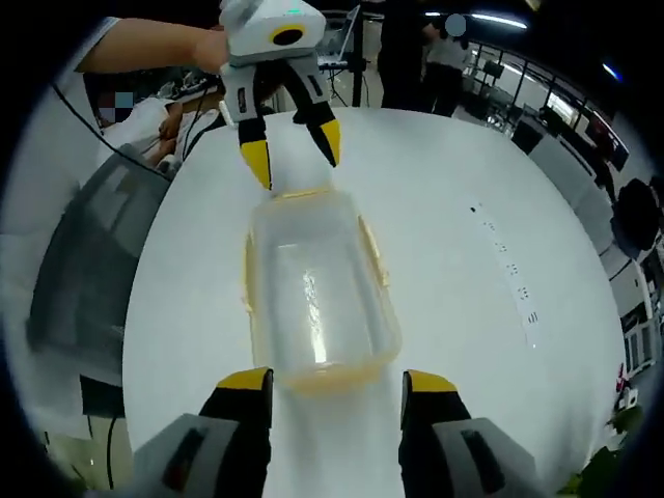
Operator: Can you tell me whether the spot at pixel (224, 359) or the spot at pixel (151, 203) is closer to the camera?
Robot: The spot at pixel (224, 359).
Operator: Say the depth of the spot at pixel (464, 372). Round it.
Robot: 7 inches.
Operator: How far from the camera would you say the spot at pixel (383, 303) is? Round it.
Robot: 9 inches.
Operator: depth from camera for the spot at pixel (332, 118)
Round it.
Robot: 7 inches.
Operator: In terms of depth, which comes first from the camera: the spot at pixel (417, 220) or the spot at pixel (487, 352)?
Robot: The spot at pixel (487, 352).
Operator: Give an estimate of the distance between the spot at pixel (487, 352) and the spot at pixel (417, 220). Round it.
Robot: 8 inches.
